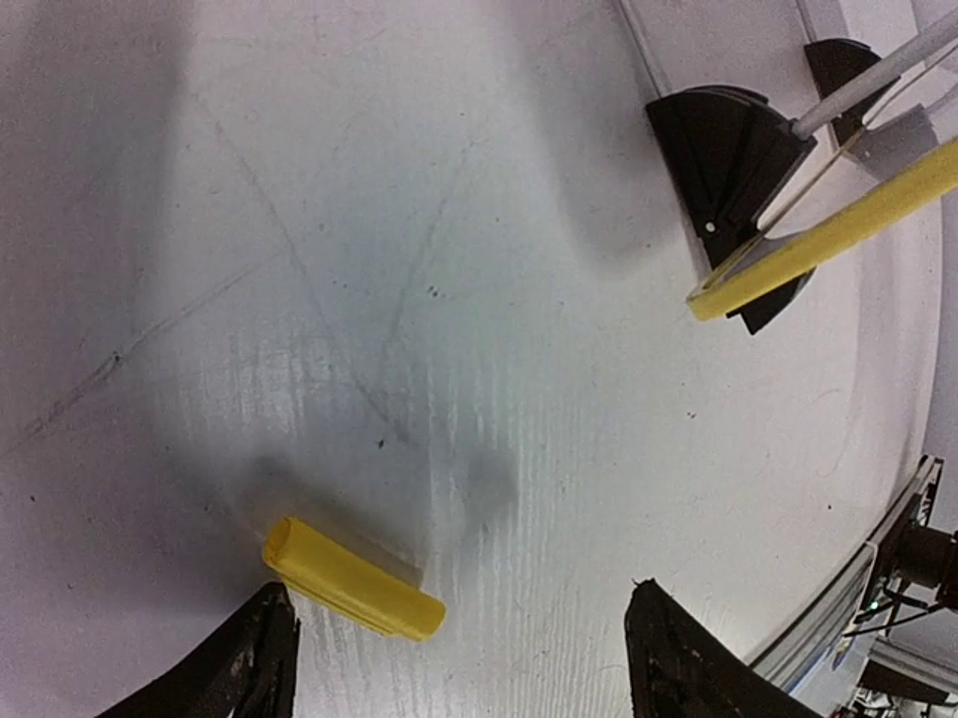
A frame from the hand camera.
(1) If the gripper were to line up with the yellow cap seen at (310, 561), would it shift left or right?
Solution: left
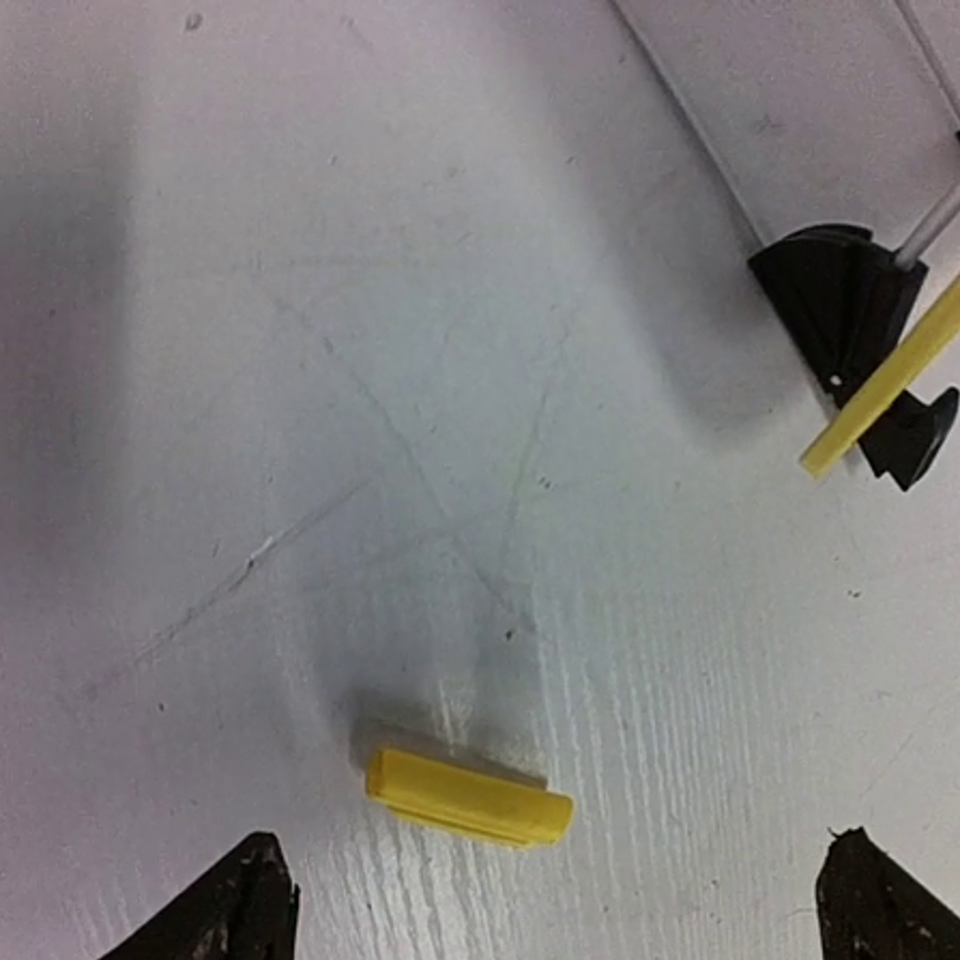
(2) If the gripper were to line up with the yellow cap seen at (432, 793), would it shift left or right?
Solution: left
